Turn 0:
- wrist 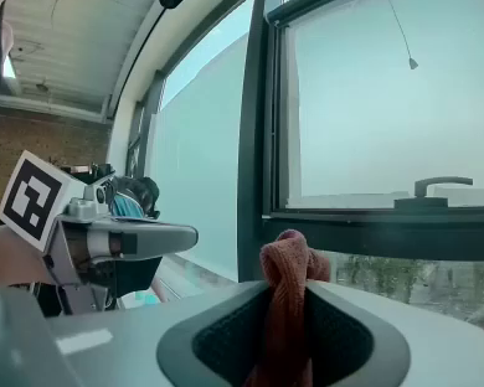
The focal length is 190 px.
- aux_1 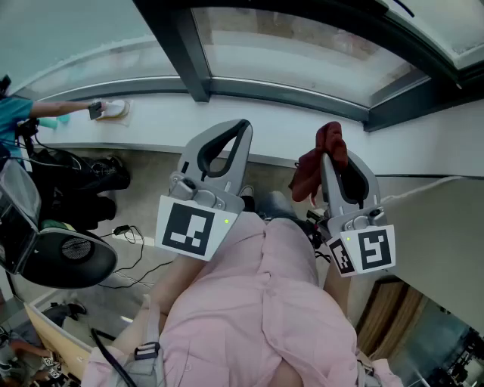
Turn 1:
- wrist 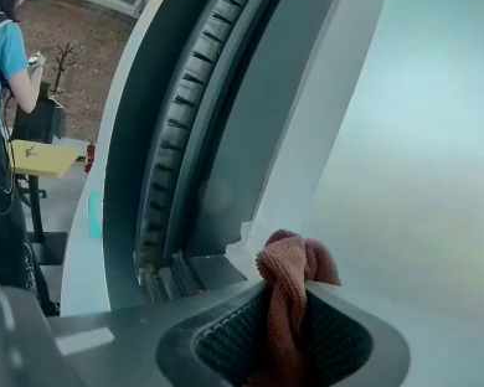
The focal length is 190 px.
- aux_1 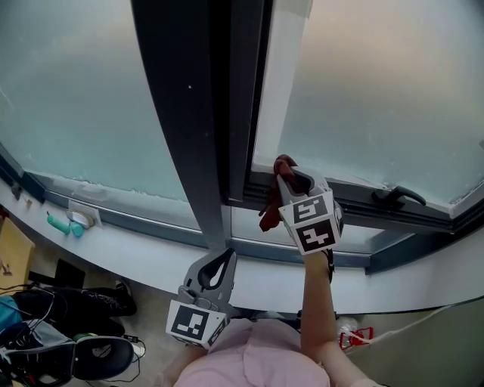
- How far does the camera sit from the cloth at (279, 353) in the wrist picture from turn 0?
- 8.4 cm, roughly.
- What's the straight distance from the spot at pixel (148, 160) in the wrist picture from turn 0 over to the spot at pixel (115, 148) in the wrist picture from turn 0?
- My estimate is 116.8 cm.
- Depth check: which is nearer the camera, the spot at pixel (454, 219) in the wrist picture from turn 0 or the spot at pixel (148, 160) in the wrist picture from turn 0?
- The spot at pixel (454, 219) in the wrist picture from turn 0 is closest.
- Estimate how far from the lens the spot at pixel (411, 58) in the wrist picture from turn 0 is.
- I'd say 28.9 cm.
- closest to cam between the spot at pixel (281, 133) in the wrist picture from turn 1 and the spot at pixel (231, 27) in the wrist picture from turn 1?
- The spot at pixel (231, 27) in the wrist picture from turn 1 is nearer.
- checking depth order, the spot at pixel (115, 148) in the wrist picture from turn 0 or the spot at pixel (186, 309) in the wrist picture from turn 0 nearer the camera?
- Should be the spot at pixel (186, 309) in the wrist picture from turn 0.
